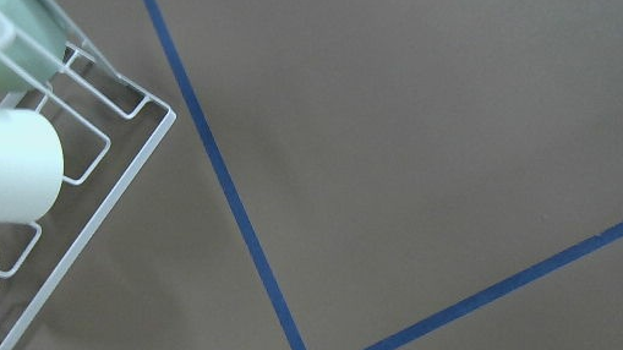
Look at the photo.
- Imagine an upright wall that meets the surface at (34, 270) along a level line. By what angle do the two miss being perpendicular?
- 1 deg.
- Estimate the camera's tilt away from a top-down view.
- 19 deg.
